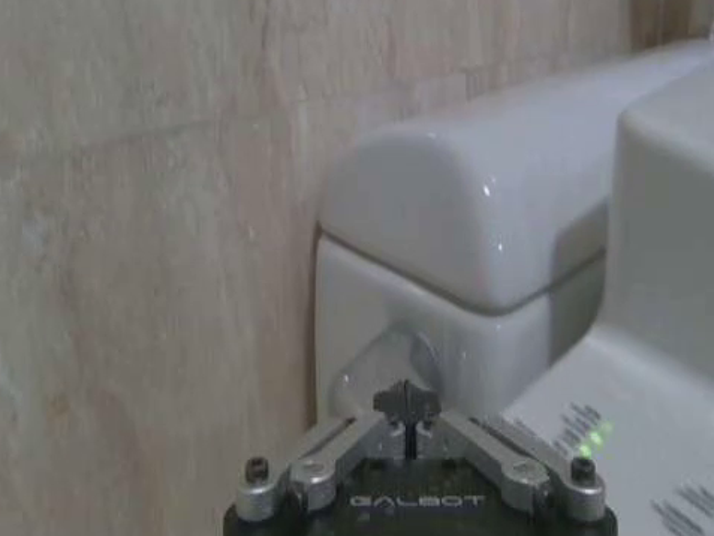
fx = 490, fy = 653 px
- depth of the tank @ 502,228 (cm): 23
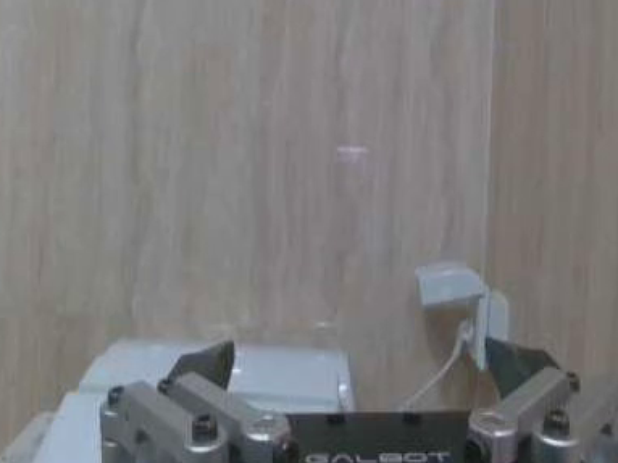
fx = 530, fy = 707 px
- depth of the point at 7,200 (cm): 84
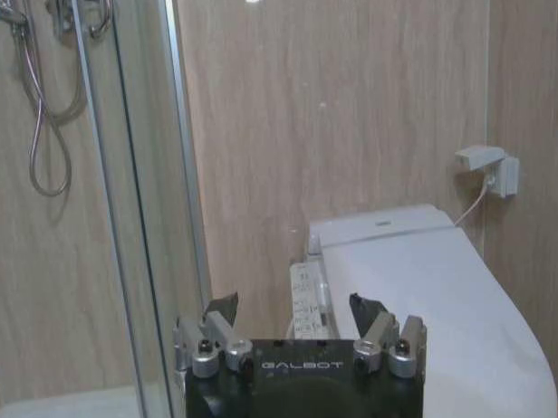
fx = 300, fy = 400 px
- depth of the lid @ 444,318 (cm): 65
